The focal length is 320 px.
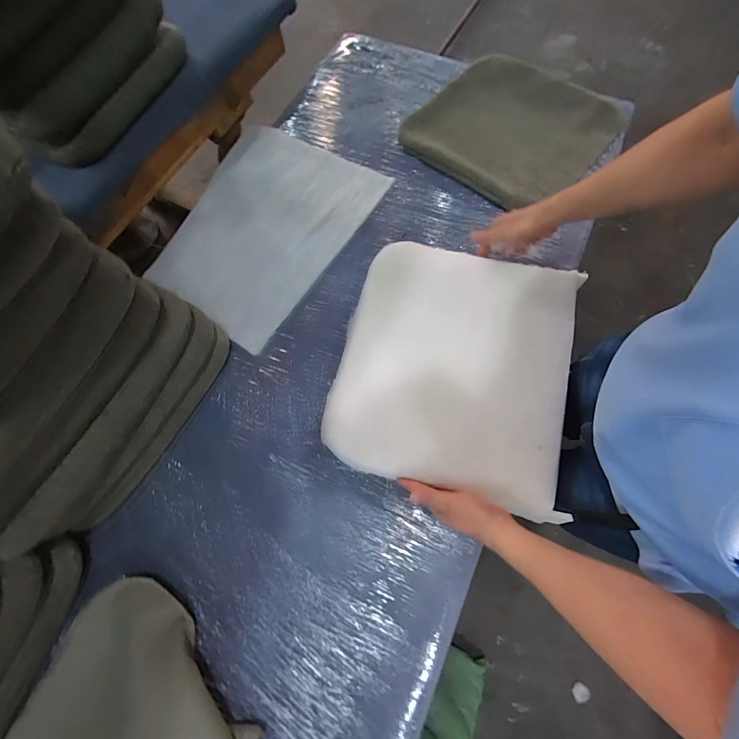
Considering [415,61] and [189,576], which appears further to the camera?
[415,61]

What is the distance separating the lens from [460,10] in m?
1.972

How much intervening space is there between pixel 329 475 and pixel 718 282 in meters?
0.561

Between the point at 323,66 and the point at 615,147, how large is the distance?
85.3cm

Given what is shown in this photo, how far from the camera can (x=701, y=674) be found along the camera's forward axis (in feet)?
0.849

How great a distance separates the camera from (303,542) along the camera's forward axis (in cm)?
56.8

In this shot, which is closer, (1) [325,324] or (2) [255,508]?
(2) [255,508]

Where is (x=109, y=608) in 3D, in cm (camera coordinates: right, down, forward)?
(-40.7, 37.4, 50.8)

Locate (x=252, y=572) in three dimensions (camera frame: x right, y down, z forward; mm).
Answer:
(-201, 348, 555)

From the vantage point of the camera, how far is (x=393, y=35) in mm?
2076

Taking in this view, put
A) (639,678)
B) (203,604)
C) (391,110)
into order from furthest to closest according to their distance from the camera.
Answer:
(391,110)
(203,604)
(639,678)

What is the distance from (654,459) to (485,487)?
0.267m

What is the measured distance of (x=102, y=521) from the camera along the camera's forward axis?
58.2 centimetres

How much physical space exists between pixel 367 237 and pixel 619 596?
744 mm

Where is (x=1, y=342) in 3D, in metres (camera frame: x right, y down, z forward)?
(-0.381, -0.028, 0.335)

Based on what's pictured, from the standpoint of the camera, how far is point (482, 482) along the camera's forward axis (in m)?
0.520

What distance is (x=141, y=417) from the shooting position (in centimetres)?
52.4

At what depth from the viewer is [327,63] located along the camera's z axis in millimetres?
978

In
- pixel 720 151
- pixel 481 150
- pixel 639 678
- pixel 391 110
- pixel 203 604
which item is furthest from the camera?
pixel 391 110

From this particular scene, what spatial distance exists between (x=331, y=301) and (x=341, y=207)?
256 millimetres

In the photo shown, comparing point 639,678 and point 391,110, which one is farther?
point 391,110

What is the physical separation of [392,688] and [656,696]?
14.87 inches

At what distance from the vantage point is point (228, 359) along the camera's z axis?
68.4 cm
